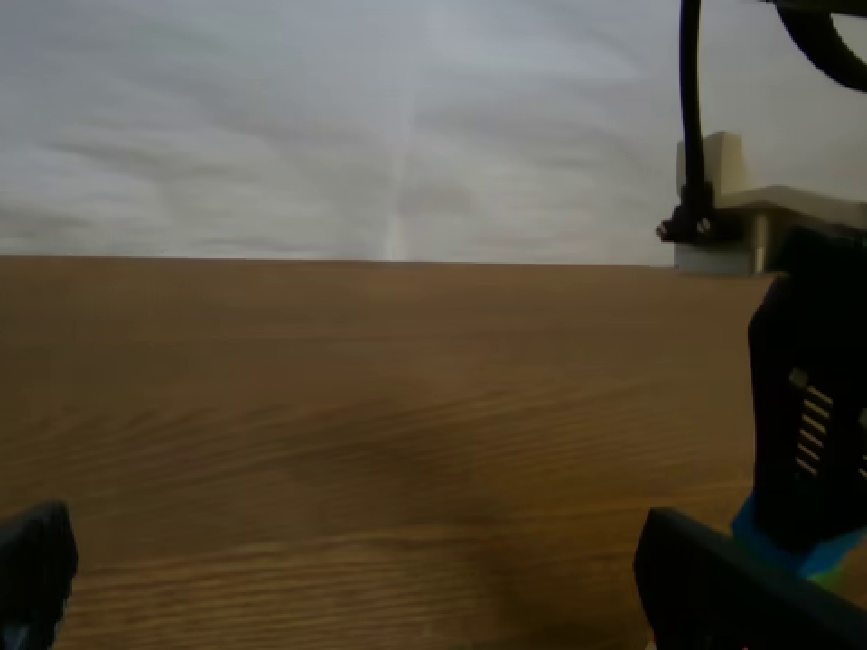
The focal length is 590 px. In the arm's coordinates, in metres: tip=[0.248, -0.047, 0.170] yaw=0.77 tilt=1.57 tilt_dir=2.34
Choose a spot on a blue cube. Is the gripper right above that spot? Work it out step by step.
Blue cube: at (820, 557)
Going straight down, the gripper lands: below the picture
Gap right in the picture ≈ 0.175 m
Gap up in the picture ≈ 0.090 m
Picture right, in the arm's axes = (cos(yaw), sin(yaw)) = (cos(0.77), sin(0.77)) = (0.718, 0.696)
Picture up, in the arm's axes = (-sin(yaw), cos(yaw)) = (-0.696, 0.718)
Move = gap right * picture right + gap up * picture up = 0.175 * (0.718, 0.696) + 0.090 * (-0.696, 0.718) = (0.063, 0.186) m
New position = tip + move = (0.248, -0.047) + (0.063, 0.186) = (0.311, 0.139) m
Length of the move = sqrt(0.063^2 + 0.186^2) = 0.196 m
Lined up (within 0.02 m)? 0.196 >= 0.02, so no
